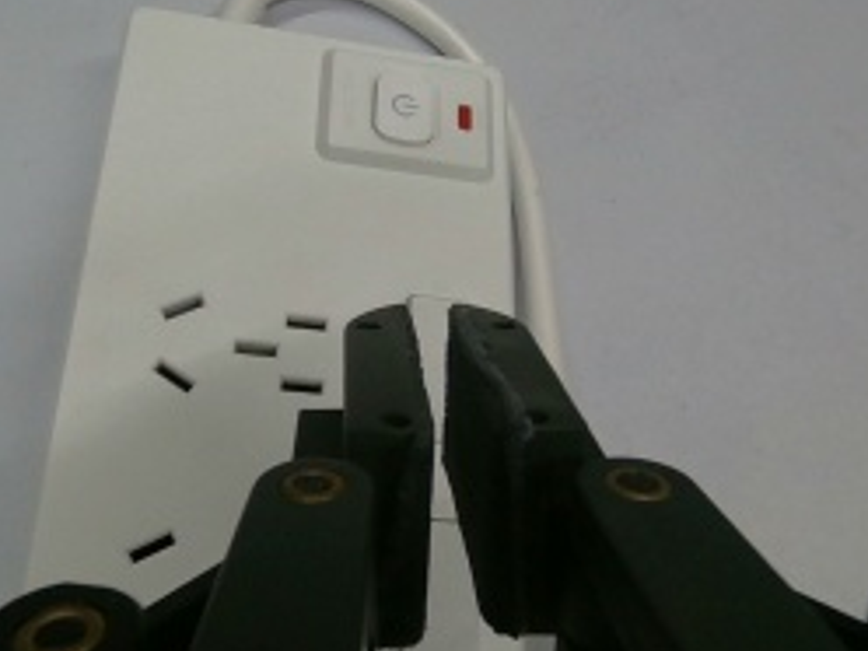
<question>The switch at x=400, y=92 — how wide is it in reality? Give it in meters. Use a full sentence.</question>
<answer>The switch at x=400, y=92 has a width of 0.012 meters.</answer>
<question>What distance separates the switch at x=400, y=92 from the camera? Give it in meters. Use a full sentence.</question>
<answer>The distance from the camera to the switch at x=400, y=92 is 0.164 meters.</answer>
